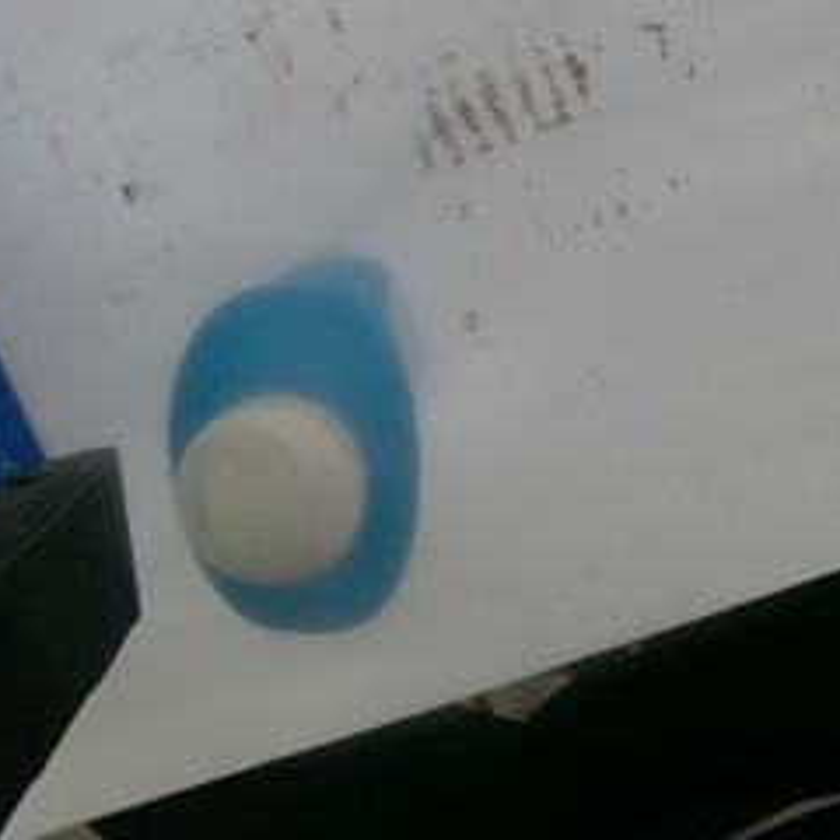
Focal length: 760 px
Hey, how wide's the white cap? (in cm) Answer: 3.2
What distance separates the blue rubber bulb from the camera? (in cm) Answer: 13.1
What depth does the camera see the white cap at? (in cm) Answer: 12.6
